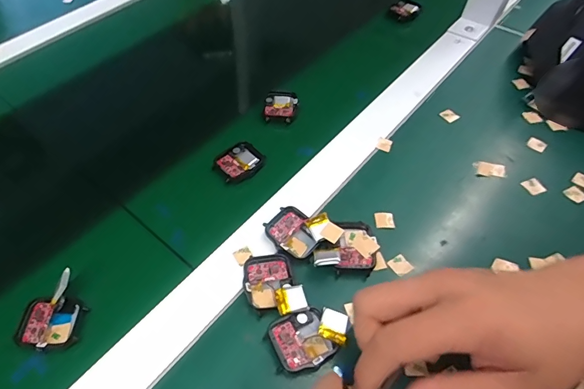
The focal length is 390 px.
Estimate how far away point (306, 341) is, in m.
0.265
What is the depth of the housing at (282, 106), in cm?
42.5
